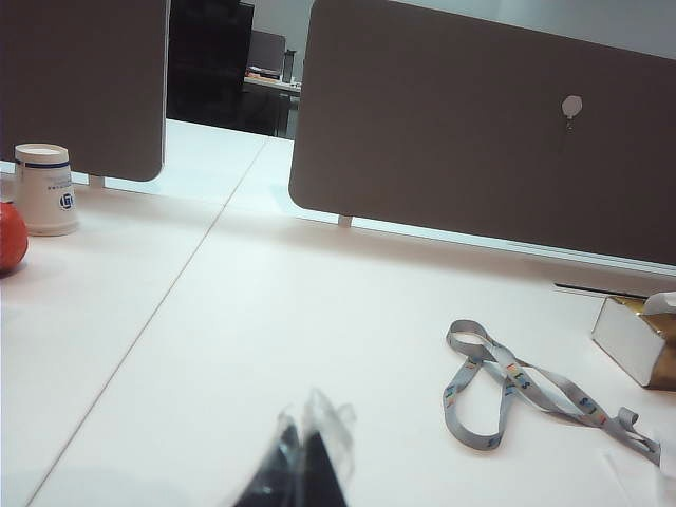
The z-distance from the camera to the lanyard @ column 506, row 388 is 44.7 centimetres.
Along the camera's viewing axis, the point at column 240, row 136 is 137.4 centimetres out.
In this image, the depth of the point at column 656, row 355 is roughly 48.4 centimetres.
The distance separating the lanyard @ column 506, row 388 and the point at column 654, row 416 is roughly 14.4 centimetres.
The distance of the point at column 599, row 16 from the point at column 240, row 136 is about 260.5 centimetres.
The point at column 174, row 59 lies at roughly 276.3 centimetres from the camera.
